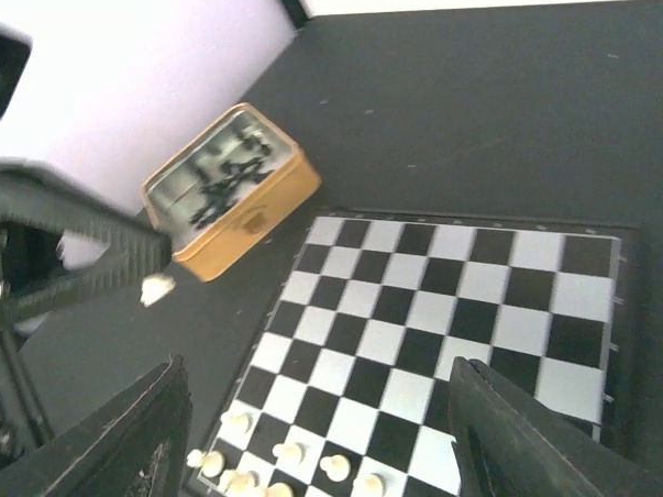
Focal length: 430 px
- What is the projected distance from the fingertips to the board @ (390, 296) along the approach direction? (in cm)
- 22.3 cm.
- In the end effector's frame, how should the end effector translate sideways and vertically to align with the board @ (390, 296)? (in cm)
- Right: 6.2 cm; down: 12.7 cm.
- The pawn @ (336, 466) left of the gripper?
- No.
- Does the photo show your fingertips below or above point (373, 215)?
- Below.
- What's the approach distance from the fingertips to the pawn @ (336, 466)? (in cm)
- 12.1 cm.
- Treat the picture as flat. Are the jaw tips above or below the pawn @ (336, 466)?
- Above.
